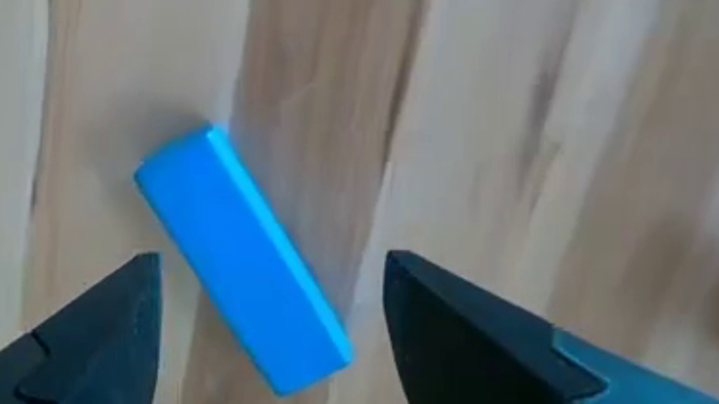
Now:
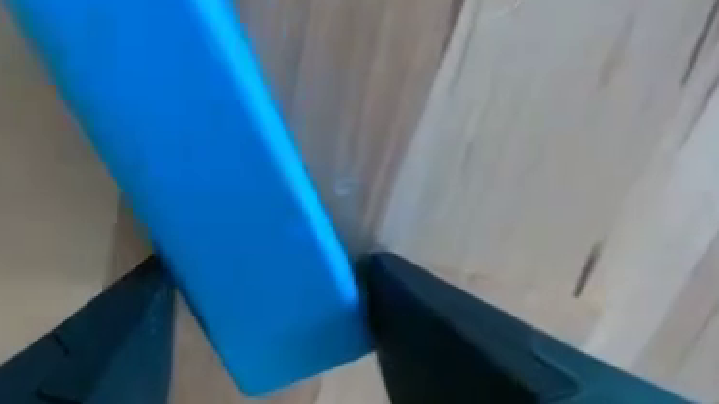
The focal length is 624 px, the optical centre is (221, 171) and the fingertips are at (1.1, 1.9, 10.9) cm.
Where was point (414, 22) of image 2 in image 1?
[361, 174]
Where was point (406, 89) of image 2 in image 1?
[361, 211]
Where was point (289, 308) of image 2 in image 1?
[303, 337]
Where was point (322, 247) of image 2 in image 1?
[317, 310]
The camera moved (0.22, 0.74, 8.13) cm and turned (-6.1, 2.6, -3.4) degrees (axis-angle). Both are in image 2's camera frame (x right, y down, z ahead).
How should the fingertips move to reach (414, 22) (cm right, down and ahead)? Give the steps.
Match in image 1: (361, 174)
Lens distortion: small
Corrected for the turn = (361, 174) rotated by (6.1, -2.6, 3.4) degrees = (334, 115)
Parallax in y = 115 - 22 = 93 px
Pixels from centre = 115 - 171 = -56 px
Depth = (focal length * move down - pixels from centre * move ahead) / parallax = (624 * 0.74 - (-56) * 8.13) / 93 = (461.76 - (-455.28)) / 93 = 917.04 / 93 = 9.9 cm
Right of the camera = (x - centre x) * depth / focal length = (414 - 221) * 9.9 / 624 = 3.1 cm
Down from the camera = (y - centre y) * depth / focal length = (22 - 171) * 9.9 / 624 = -2.4 cm
From the fingertips = (right, down, depth) - fingertips = (3.1, -2.4, 9.9) - (1.1, 1.9, 10.9) = (2.0, -4.3, -1.0) cm
Between the fingers? no
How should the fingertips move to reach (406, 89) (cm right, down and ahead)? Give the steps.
Match in image 1: (361, 211)
Lens distortion: small
Corrected for the turn = (361, 211) rotated by (6.1, -2.6, 3.4) degrees = (331, 152)
Parallax in x = 331 - 406 = -75 px
Pixels from centre = 331 - 221 = 110 px
Depth = (focal length * move right - pixels from centre * move ahead) / parallax = (624 * 0.22 - 110 * 8.13) / (-75) = (137.28 - 894.3) / (-75) = -757.02 / (-75) = 10.1 cm
Right of the camera = (x - centre x) * depth / focal length = (406 - 221) * 10.1 / 624 = 3.0 cm
Down from the camera = (y - centre y) * depth / focal length = (89 - 171) * 10.1 / 624 = -1.3 cm
From the fingertips = (right, down, depth) - fingertips = (3.0, -1.3, 10.1) - (1.1, 1.9, 10.9) = (1.9, -3.2, -0.8) cm
Between the fingers? no
